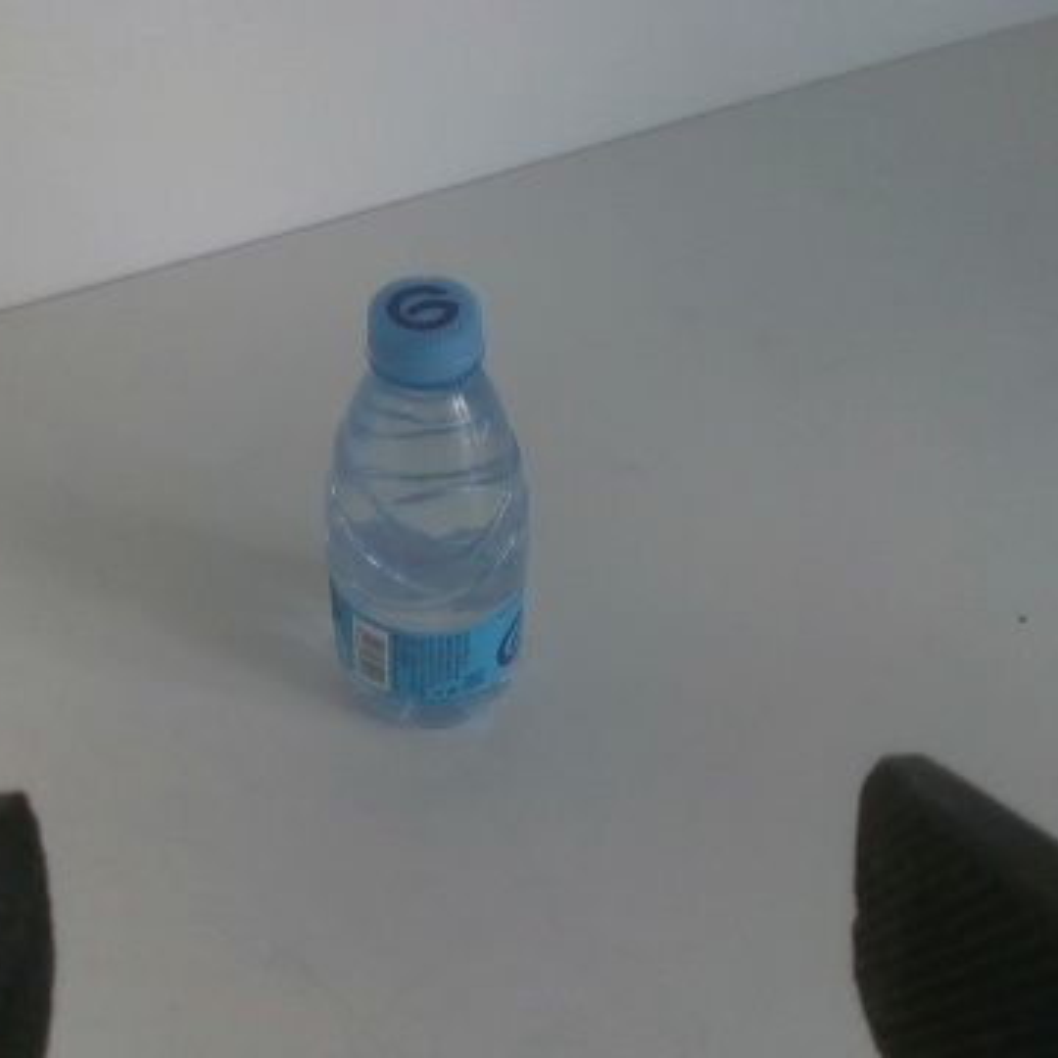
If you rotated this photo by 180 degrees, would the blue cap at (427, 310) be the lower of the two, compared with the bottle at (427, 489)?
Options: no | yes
yes
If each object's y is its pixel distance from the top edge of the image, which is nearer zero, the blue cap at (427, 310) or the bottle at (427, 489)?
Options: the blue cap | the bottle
the blue cap
